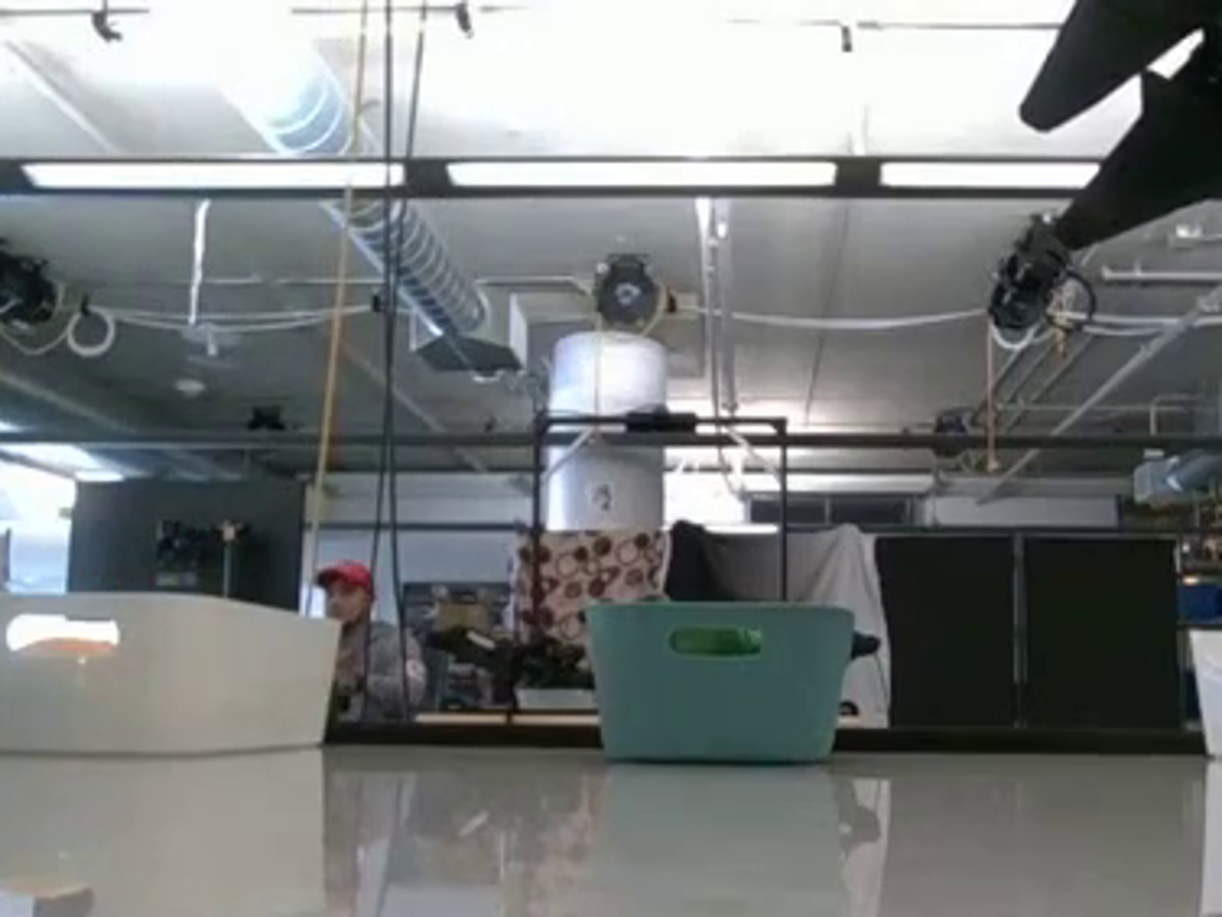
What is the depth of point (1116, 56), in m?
0.295
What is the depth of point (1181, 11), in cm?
28.7
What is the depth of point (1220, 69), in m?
0.361
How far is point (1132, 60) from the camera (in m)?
0.297
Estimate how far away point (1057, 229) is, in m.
0.365
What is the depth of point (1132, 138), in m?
0.369
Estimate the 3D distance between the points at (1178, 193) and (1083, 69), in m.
0.075
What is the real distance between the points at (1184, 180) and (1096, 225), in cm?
3.2
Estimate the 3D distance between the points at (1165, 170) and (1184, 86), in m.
0.040
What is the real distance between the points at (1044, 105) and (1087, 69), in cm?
1.4
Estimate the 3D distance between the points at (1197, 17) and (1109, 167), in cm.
7.7
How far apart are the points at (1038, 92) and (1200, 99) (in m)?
0.100
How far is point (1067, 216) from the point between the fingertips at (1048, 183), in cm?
3.1
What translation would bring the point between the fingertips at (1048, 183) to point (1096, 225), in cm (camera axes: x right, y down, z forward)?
2.3, 0.6, 2.2
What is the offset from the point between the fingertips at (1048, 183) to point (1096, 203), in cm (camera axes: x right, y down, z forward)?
2.4, -0.3, 2.5
